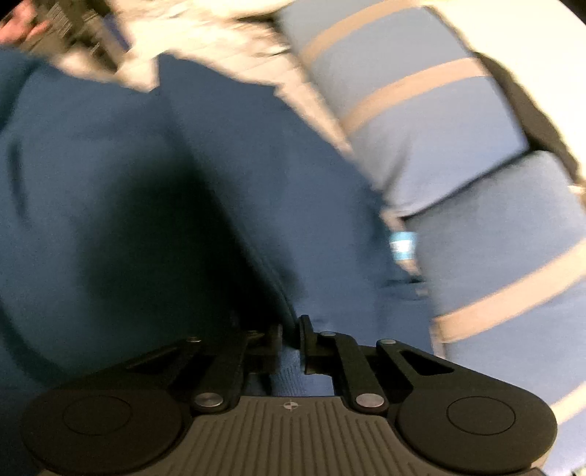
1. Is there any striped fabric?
Yes, there is striped fabric on the right.
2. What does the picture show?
A black gripper is at a piece of dark blue fabric, with light blue and beige striped fabric beside it.
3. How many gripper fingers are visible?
There are two gripper fingers.
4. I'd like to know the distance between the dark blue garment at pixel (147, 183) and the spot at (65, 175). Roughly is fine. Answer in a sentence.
The straight-line distance between the dark blue garment at pixel (147, 183) and the spot at (65, 175) is 6 cm.
